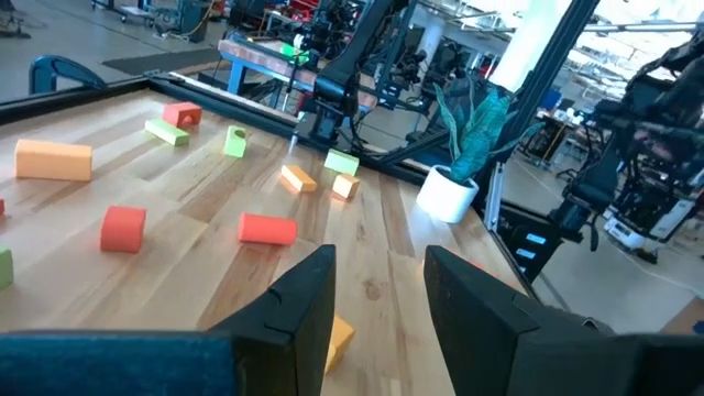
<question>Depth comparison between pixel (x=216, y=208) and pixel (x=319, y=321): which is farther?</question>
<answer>Pixel (x=216, y=208) sits farther back.</answer>
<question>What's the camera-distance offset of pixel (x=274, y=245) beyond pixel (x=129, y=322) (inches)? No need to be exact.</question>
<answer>6 inches behind.</answer>
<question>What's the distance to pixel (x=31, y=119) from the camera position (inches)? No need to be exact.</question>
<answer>I'd estimate 18 inches.</answer>
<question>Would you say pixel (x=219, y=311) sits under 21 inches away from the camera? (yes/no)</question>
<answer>Yes.</answer>
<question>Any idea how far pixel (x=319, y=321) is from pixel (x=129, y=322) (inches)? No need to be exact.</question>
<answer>~10 inches</answer>
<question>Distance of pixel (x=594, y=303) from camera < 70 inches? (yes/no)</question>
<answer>No.</answer>
